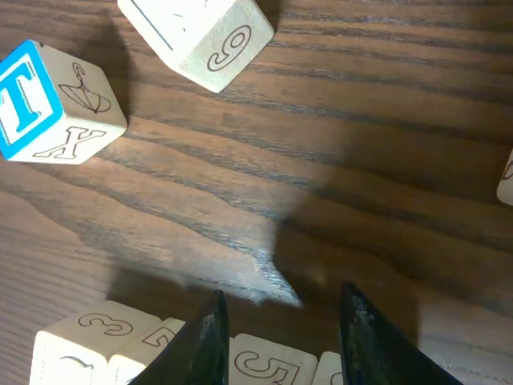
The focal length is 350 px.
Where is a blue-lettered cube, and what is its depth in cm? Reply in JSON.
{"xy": [57, 119], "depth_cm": 10.9}
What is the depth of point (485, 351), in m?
0.10
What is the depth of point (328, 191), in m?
0.11
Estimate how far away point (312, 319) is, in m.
0.12
